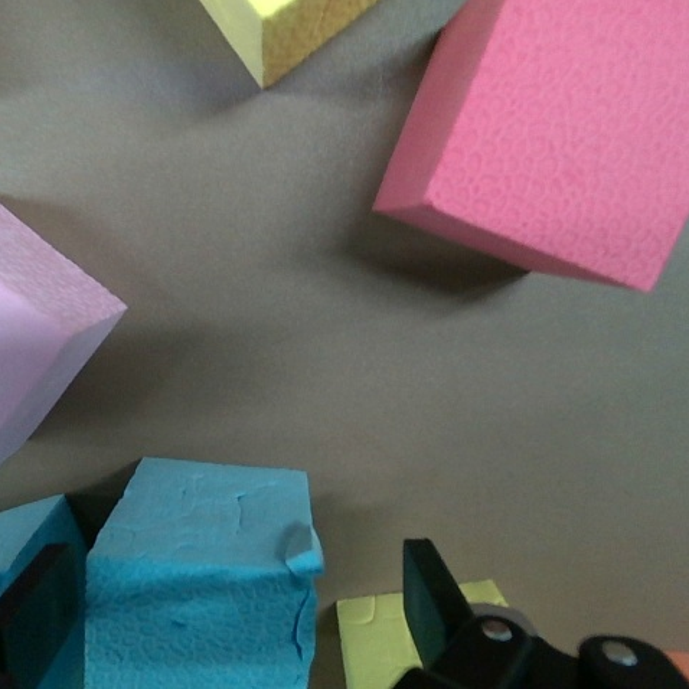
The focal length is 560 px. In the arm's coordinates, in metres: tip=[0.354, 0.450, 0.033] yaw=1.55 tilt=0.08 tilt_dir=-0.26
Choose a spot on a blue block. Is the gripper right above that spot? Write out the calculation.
Blue block: pixel (203, 561)
Where the gripper would land: (240, 548)
Gap right in the picture ≈ -0.007 m
Gap up in the picture ≈ 0.010 m, after correcting for the viewing angle (in raw pixels, the point is below the landing spot)
Picture right, in the arm's axes = (cos(yaw), sin(yaw)) = (cos(1.55), sin(1.55)) = (0.021, 1.000)
Picture up, in the arm's axes = (-sin(yaw), cos(yaw)) = (-1.000, 0.021)
Move = gap right × picture right + gap up × picture up = -0.007 × (0.021, 1.000) + 0.010 × (-1.000, 0.021) = (-0.010, -0.007) m
Target = tip + move = (0.354, 0.450) + (-0.010, -0.007) = (0.344, 0.443) m
Distance to move = √((-0.010)² + (-0.007)²) = 0.012 m
Lined up (within 0.02 m)? 0.012 < 0.02, so yes
